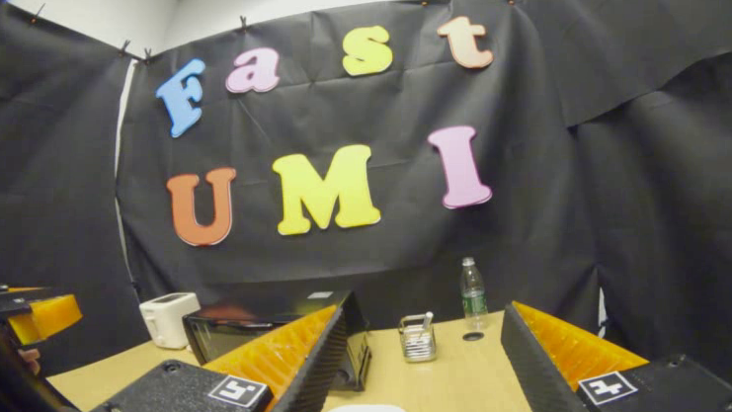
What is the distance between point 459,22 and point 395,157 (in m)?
0.723

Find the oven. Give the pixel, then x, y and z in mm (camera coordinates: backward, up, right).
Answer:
[229,333], at (-516, -270, -265)

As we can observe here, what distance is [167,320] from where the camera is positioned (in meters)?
0.720

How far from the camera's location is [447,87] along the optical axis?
1.038 meters

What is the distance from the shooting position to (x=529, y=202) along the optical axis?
92.5 cm

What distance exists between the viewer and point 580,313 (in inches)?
32.65

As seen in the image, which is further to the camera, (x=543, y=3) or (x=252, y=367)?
(x=543, y=3)

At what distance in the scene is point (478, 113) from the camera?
0.993 m

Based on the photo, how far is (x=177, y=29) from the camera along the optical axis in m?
1.595

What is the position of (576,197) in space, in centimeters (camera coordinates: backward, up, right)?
(-86.1, 2.4, 66.9)

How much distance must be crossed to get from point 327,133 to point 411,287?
25.66 inches

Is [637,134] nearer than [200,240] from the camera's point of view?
Yes

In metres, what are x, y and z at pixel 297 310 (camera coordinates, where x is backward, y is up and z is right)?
(-0.564, -0.223, -0.134)

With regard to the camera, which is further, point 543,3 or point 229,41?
point 229,41

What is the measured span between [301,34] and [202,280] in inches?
46.12

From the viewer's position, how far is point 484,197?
94.6cm

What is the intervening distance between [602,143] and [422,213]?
24.27 inches

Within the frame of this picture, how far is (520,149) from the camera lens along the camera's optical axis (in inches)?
37.51
